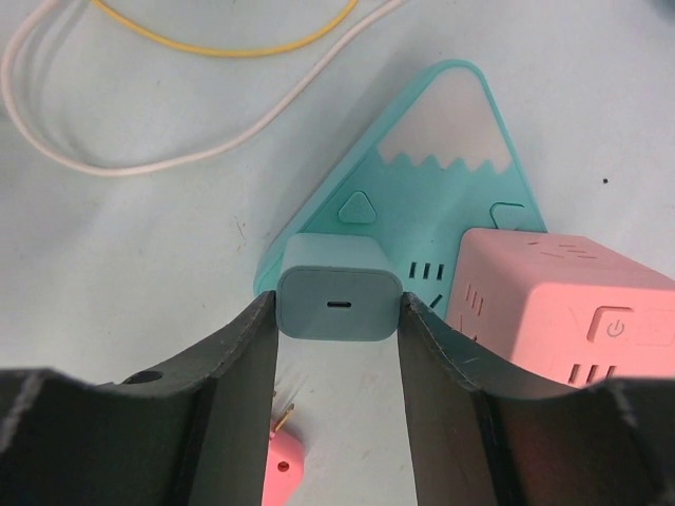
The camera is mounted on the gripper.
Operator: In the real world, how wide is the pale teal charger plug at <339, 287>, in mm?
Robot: 41 millimeters
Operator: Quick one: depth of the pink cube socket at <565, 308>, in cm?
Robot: 12.7 centimeters
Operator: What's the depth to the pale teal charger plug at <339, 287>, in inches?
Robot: 5.4 inches
